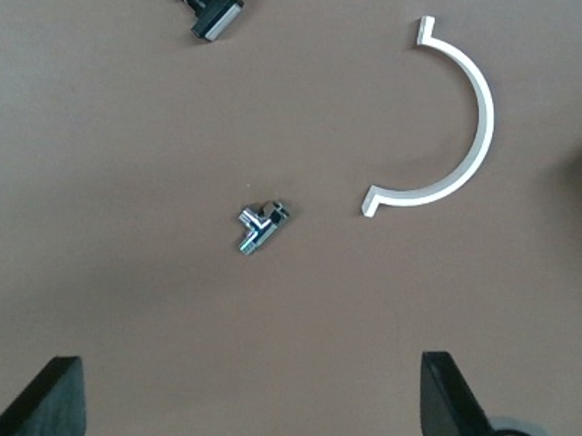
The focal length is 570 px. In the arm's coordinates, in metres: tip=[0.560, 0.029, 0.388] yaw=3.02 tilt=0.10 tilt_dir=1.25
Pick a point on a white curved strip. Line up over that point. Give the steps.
White curved strip: pixel (380, 196)
Where the gripper would land: (289, 138)
Gap right in the image ~ 0.086 m
Gap up in the image ~ -0.055 m
Image right, in the arm's axes = (cos(yaw), sin(yaw)) = (cos(3.02), sin(3.02)) = (-0.993, 0.121)
Image up, in the arm's axes = (-sin(yaw), cos(yaw)) = (-0.121, -0.993)
Move = gap right * image right + gap up * image up = 0.086 * (-0.993, 0.121) + (-0.055) * (-0.121, -0.993) = (-0.079, 0.065) m
Target = tip + move = (0.560, 0.029) + (-0.079, 0.065) = (0.481, 0.094) m
Distance to move = sqrt((-0.079)**2 + 0.065**2) = 0.102 m
Lined up to begin with (within 0.02 m)? 0.102 >= 0.02, so no
